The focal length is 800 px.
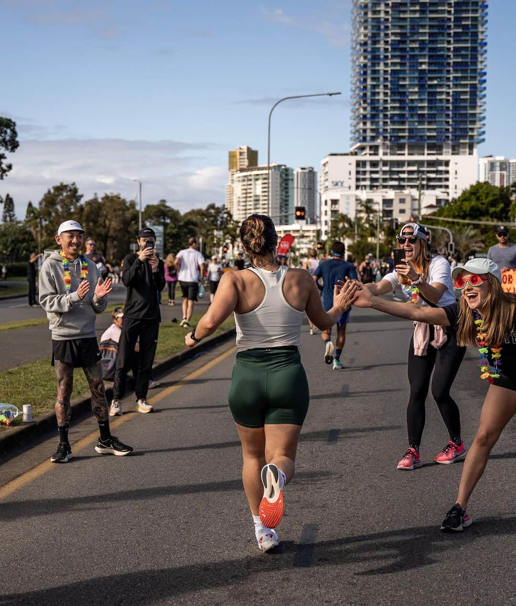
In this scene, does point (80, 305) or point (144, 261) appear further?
point (144, 261)

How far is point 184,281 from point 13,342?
15.5ft

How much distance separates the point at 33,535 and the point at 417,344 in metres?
3.34

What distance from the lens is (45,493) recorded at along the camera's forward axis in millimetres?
5879

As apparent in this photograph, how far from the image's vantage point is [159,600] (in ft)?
12.8

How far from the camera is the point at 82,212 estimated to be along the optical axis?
247 ft

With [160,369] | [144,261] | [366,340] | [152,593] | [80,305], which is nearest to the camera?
[152,593]

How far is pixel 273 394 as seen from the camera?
14.5ft

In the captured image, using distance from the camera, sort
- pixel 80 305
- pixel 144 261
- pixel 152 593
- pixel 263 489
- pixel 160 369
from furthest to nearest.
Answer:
pixel 160 369 > pixel 144 261 > pixel 80 305 > pixel 263 489 > pixel 152 593

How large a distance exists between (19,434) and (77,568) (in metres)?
3.38

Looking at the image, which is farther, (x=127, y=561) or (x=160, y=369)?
(x=160, y=369)

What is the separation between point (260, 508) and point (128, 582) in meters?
0.78

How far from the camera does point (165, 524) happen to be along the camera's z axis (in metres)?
5.12

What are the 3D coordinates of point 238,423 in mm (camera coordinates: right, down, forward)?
(-112, 698, 4625)

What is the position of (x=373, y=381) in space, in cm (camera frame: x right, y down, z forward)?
(168, 114, 1159)

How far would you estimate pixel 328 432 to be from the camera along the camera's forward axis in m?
8.02

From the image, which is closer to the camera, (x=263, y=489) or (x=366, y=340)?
(x=263, y=489)

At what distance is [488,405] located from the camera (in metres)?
4.89

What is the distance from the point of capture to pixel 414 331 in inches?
259

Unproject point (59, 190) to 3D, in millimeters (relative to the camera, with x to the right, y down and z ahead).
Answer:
(-18052, -10213, 72562)

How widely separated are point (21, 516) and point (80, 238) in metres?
2.44

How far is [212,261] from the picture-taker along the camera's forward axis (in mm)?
26562

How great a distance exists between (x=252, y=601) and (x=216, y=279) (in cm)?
2246
